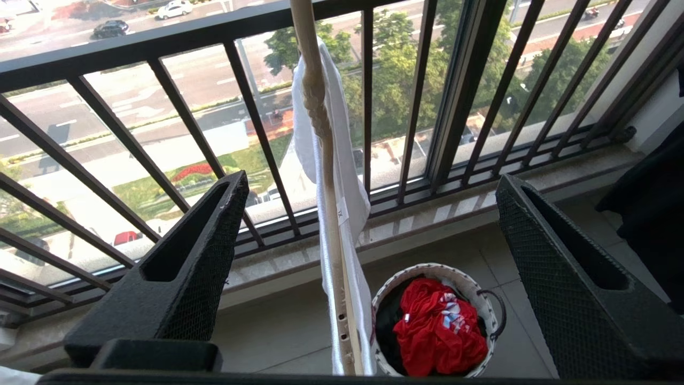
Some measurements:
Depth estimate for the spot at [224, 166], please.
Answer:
69.5cm
